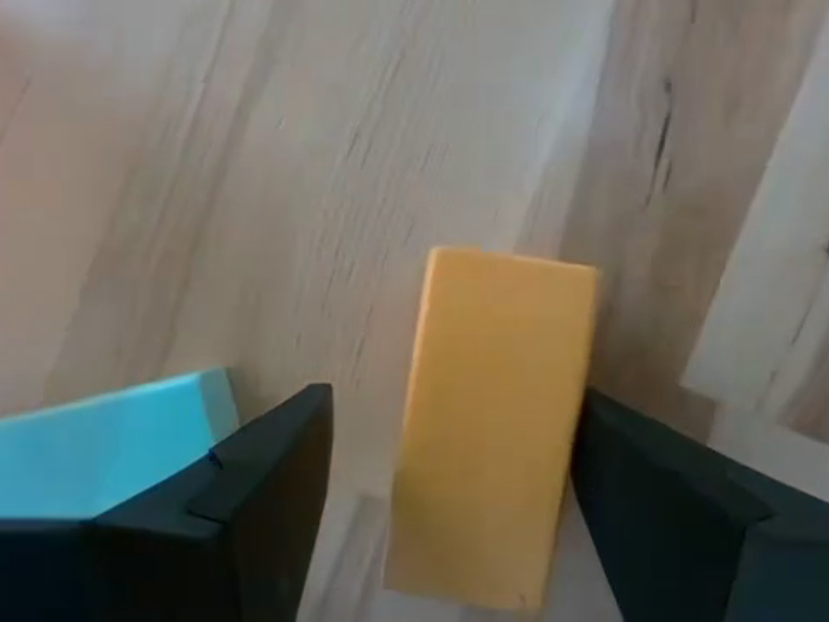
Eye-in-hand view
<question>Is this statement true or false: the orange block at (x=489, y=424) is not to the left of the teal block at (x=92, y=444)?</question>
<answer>True</answer>
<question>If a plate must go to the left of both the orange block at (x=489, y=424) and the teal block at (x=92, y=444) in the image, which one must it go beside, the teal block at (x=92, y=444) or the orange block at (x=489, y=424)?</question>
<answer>The teal block</answer>
